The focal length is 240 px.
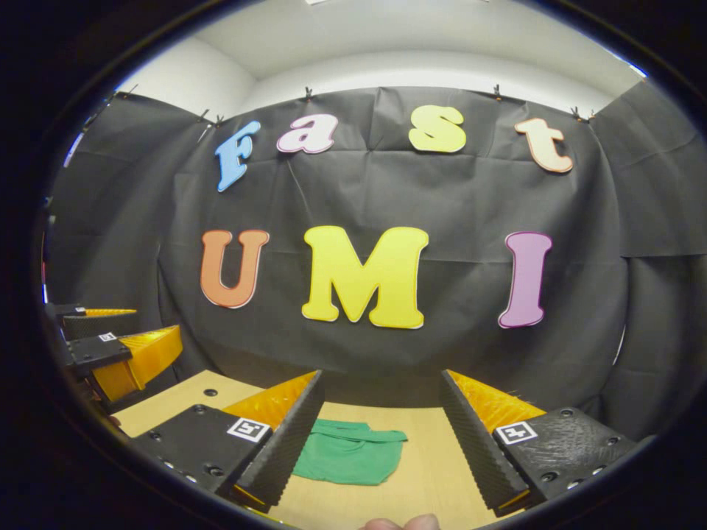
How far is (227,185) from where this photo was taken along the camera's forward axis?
0.816m

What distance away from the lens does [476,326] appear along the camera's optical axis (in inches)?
22.22

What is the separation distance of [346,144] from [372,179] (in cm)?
21.0

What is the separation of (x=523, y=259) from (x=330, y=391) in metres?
0.758

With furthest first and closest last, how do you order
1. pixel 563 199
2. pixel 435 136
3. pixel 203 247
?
1. pixel 203 247
2. pixel 435 136
3. pixel 563 199

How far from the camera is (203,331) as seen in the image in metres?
0.722

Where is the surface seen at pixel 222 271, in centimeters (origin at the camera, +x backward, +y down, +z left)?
(-73.7, 2.1, 46.2)

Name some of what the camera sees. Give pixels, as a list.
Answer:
- shirt (348, 454)

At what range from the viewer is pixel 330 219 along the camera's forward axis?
2.287 ft

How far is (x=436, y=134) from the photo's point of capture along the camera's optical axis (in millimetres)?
699

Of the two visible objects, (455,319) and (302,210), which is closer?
(455,319)

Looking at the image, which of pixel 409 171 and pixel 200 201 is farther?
pixel 200 201

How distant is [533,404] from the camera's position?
1.577 feet

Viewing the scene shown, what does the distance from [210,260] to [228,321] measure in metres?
0.254

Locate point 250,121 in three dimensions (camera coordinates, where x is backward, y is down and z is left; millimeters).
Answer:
(-884, -814, 552)

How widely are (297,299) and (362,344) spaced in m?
0.240

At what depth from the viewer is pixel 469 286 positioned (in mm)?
583

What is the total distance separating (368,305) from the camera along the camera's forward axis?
2.101 feet
